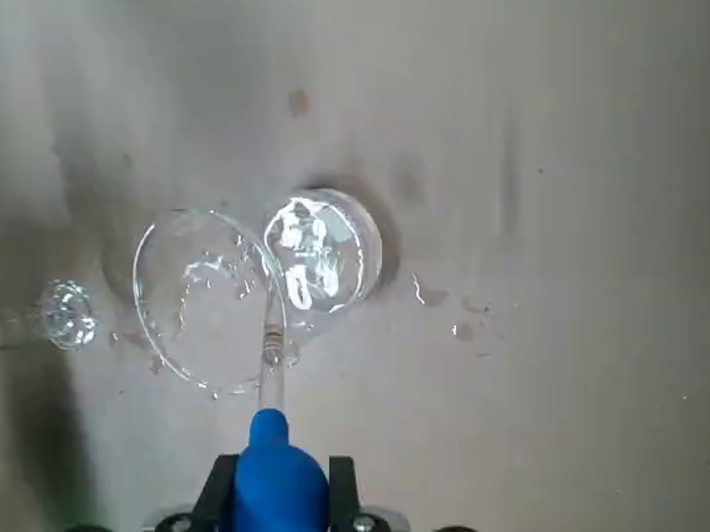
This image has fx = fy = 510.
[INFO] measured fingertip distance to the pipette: 1.8cm
